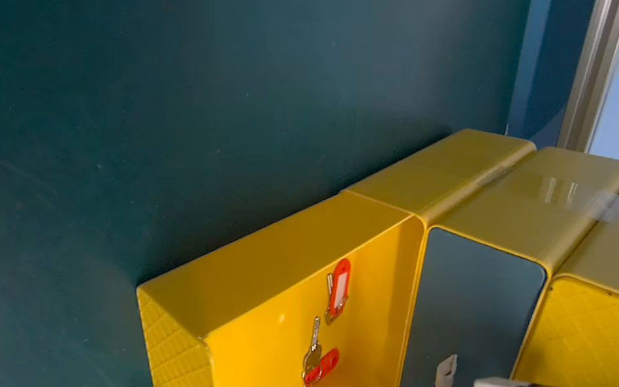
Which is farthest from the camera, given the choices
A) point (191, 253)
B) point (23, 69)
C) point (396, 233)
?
point (396, 233)

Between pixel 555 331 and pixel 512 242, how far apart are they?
52 mm

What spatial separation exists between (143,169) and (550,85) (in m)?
0.479

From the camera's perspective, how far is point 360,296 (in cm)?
38.2

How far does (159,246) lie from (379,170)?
197 mm

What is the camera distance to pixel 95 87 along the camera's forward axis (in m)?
0.180

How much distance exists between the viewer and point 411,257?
0.317 metres

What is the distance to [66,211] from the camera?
18.3 cm

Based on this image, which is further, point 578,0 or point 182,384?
point 578,0

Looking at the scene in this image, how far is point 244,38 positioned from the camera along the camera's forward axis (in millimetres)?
233

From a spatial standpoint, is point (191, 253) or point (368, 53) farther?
point (368, 53)

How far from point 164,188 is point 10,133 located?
7.6 centimetres

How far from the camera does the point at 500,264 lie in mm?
276

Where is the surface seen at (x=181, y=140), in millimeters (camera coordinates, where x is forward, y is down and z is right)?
(220, -24, -67)

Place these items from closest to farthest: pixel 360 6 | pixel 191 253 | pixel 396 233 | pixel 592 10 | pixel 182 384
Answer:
1. pixel 182 384
2. pixel 191 253
3. pixel 360 6
4. pixel 396 233
5. pixel 592 10

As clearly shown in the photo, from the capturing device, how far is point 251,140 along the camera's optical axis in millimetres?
257

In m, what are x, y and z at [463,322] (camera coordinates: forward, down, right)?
(0.304, 0.083, 0.101)

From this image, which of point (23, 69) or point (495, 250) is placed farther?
point (495, 250)

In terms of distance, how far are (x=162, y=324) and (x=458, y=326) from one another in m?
0.200

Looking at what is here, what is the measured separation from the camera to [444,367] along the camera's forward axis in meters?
0.324

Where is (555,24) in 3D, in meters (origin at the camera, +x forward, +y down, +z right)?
(0.503, -0.161, 0.251)

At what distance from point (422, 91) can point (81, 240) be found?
300 millimetres

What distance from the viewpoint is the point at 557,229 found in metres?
0.291
